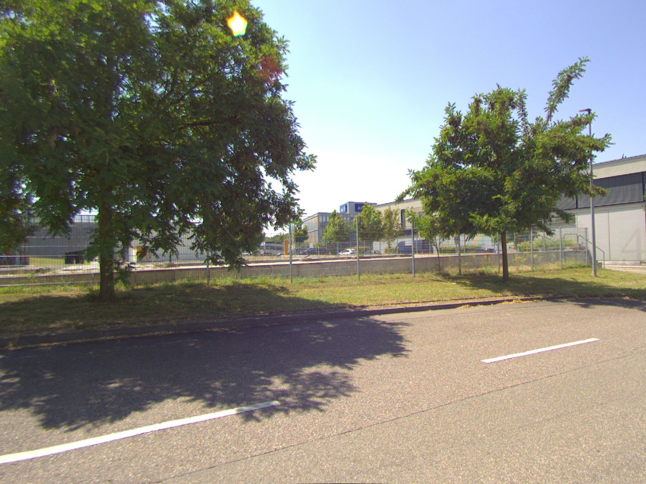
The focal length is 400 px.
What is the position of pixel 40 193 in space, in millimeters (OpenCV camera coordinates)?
(-3759, -625, 5520)

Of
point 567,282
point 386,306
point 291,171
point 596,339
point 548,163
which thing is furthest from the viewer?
point 567,282

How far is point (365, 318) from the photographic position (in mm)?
8570

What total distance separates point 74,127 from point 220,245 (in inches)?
138

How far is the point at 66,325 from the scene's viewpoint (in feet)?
22.2

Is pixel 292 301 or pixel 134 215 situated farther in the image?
pixel 292 301

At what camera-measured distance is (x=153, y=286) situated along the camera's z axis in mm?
11481

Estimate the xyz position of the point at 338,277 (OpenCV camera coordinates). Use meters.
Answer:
(0.58, 1.24, 14.51)

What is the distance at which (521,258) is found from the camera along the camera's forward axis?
66.2 ft

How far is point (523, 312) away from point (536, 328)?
211 cm

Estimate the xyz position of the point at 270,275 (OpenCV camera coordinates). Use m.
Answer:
(-1.72, 1.06, 13.23)

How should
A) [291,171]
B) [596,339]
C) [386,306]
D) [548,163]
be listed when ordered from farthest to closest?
[548,163]
[386,306]
[291,171]
[596,339]

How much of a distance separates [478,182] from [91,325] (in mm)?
13089

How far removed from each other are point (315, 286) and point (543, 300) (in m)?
6.85

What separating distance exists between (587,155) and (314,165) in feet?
34.1

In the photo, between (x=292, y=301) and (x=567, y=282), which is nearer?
(x=292, y=301)

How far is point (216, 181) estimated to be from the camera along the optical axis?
6.67 meters

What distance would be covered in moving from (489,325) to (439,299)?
2.56 metres

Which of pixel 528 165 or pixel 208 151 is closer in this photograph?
pixel 208 151

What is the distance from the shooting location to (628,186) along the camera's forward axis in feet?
114

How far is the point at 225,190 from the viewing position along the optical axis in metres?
7.93

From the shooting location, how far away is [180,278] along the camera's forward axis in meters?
11.9

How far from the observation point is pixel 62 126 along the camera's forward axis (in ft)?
19.2
